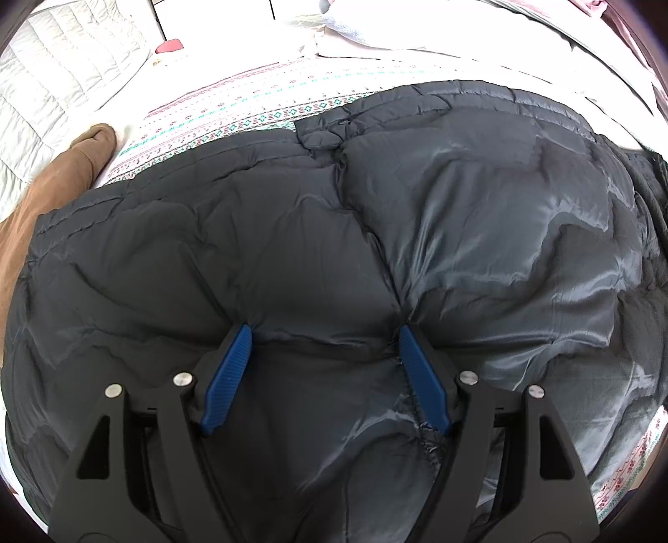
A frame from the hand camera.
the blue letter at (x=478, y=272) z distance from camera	not found
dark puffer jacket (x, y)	(x=334, y=234)
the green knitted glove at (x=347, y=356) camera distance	no green knitted glove in this image
